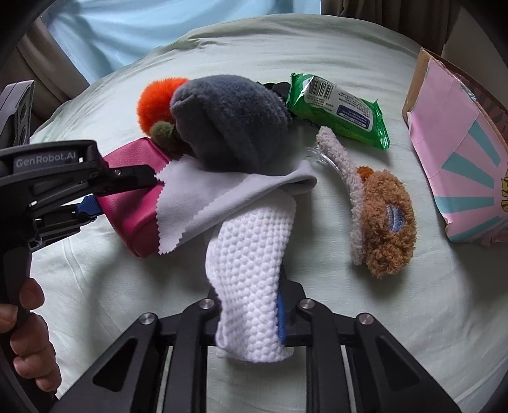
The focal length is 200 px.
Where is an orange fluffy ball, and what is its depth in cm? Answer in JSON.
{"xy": [154, 101], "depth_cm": 14.0}
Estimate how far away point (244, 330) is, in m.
0.075
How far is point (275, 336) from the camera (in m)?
0.074
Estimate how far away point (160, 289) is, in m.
0.131
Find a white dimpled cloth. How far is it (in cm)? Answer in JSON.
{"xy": [246, 247], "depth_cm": 9.6}
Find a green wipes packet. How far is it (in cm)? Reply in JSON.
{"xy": [314, 99], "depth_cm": 14.2}
